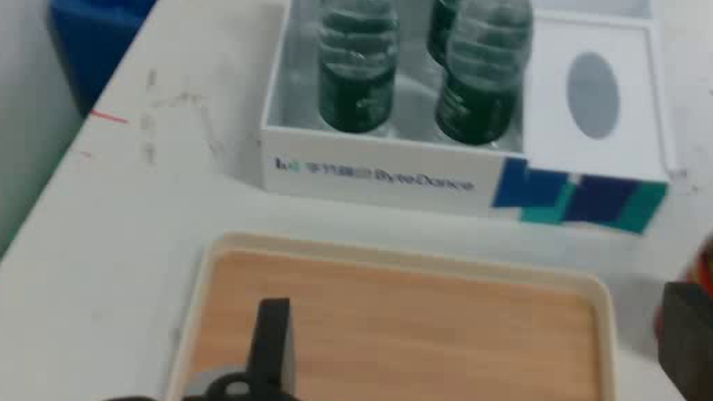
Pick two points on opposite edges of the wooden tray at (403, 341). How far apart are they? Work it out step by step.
Actual span: about 30.0 cm
Opposite edges: (183, 325), (617, 376)
Span in the image = sqrt((617 - 183)^2 + (376 - 325)^2) = 437 px
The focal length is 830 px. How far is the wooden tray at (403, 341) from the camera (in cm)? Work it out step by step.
Distance = focal length * actual span / span in the image = 830 * 30.0 / 437 = 57.0 cm
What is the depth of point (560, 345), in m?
0.596
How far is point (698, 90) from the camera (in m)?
0.741
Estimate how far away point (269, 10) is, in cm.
78.6
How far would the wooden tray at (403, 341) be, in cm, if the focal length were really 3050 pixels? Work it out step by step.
Distance = focal length * actual span / span in the image = 3050 * 30.0 / 437 = 209.4 cm
